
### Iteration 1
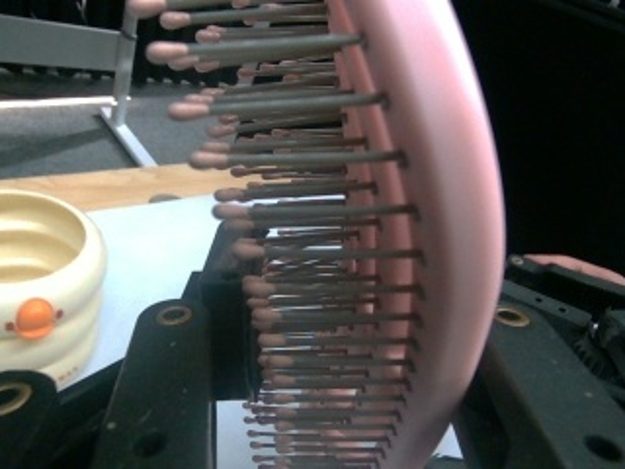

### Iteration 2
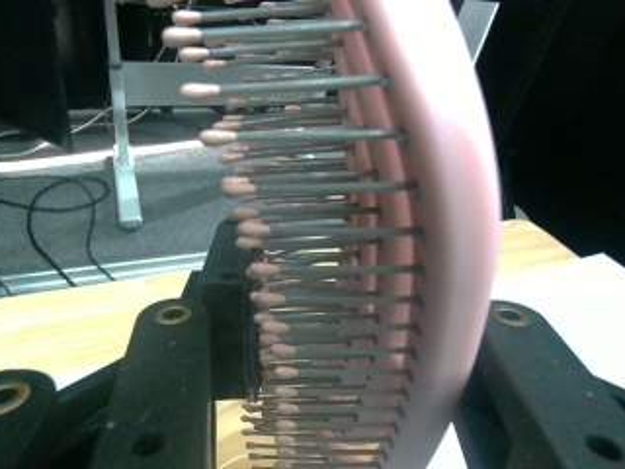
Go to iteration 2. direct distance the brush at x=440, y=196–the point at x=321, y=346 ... 33 millimeters.
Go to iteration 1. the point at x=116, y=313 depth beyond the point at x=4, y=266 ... 55 millimeters.
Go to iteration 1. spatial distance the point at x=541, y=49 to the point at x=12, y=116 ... 1758 millimeters.
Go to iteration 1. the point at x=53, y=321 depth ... 208 millimeters.
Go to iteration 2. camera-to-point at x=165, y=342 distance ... 66 millimeters.
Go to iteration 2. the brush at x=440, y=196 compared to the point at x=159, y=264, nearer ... The brush at x=440, y=196.
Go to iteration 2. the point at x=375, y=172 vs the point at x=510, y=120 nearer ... The point at x=375, y=172.
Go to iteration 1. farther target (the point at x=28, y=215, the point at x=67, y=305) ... The point at x=28, y=215.
